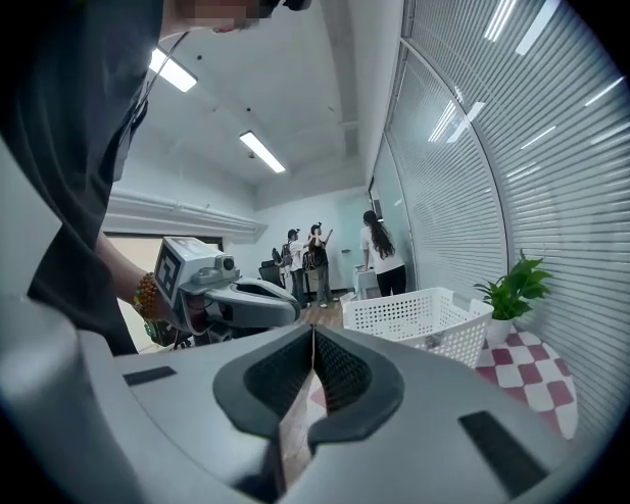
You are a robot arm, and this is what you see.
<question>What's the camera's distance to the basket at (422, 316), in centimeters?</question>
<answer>roughly 45.7 centimeters</answer>
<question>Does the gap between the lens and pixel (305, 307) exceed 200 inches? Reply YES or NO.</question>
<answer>NO</answer>
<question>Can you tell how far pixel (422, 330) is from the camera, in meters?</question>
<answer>roughly 0.455 meters</answer>
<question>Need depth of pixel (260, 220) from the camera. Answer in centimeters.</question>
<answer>roughly 411.0 centimeters</answer>
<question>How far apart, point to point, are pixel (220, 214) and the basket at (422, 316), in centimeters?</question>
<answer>roughly 297.3 centimeters</answer>
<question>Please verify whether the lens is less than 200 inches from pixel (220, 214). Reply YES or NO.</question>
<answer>YES</answer>
